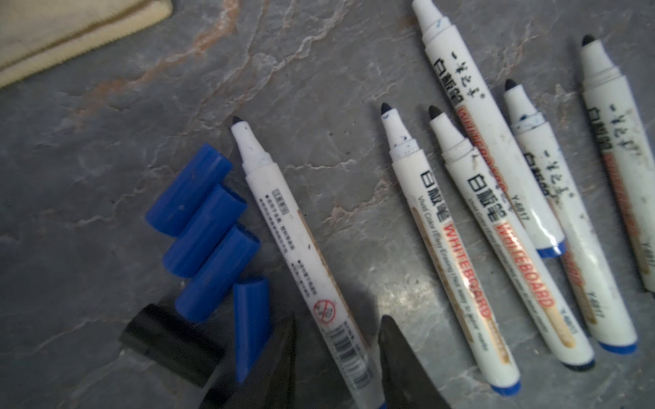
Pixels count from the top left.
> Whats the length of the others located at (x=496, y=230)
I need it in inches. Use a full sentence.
The length of the others located at (x=496, y=230) is about 5 in.
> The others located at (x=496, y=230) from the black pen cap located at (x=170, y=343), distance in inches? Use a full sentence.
The Euclidean distance from the others located at (x=496, y=230) to the black pen cap located at (x=170, y=343) measures 5 in.
